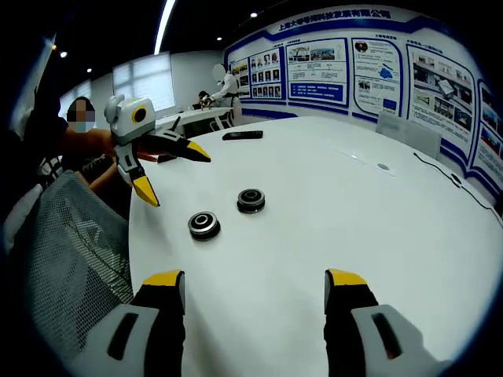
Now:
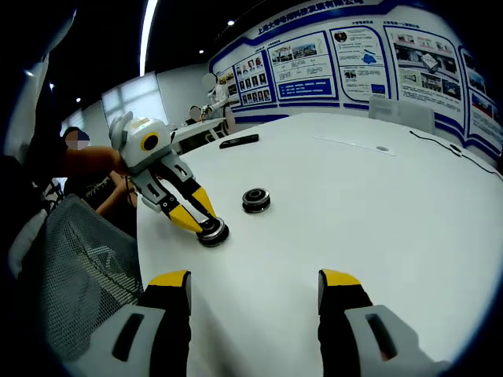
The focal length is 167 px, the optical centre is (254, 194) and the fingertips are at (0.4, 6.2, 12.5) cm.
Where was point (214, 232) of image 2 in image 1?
[206, 227]
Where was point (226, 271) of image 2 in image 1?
[217, 268]
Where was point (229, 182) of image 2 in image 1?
[227, 177]
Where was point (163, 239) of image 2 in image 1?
[154, 228]
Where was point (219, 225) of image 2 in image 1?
[212, 221]
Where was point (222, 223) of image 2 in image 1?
[214, 219]
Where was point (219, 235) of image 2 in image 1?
[210, 230]
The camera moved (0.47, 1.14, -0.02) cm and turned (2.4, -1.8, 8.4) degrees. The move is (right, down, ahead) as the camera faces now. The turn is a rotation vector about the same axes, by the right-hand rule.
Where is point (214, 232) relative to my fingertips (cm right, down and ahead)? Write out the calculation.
In image 1: (206, 227)
Lens distortion: small
Corrected for the turn = (206, 227) rotated by (-2.4, 1.8, -8.4) degrees = (217, 240)
Parallax in y = 240 - 232 = 8 px, too small to triangulate
Estimated depth ≈ 20.0 cm
Right of the camera ≈ -5.1 cm
Down from the camera ≈ 4.8 cm
Offset = (right, down, depth) - fingertips = (-5.1, 4.8, 20.0) - (0.4, 6.2, 12.5) = (-5.5, -1.4, 7.5) cm
Is that point where the fingertips would close? no
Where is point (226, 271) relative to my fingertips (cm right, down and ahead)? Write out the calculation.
In image 1: (217, 268)
Lens distortion: small
Corrected for the turn = (217, 268) rotated by (-2.4, 1.8, -8.4) degrees = (234, 280)
Parallax in y = 280 - 271 = 9 px, too small to triangulate
Estimated depth ≈ 16.9 cm
Right of the camera ≈ -3.1 cm
Down from the camera ≈ 8.5 cm
Offset = (right, down, depth) - fingertips = (-3.1, 8.5, 16.9) - (0.4, 6.2, 12.5) = (-3.5, 2.3, 4.4) cm
Is that point where the fingertips would close? no
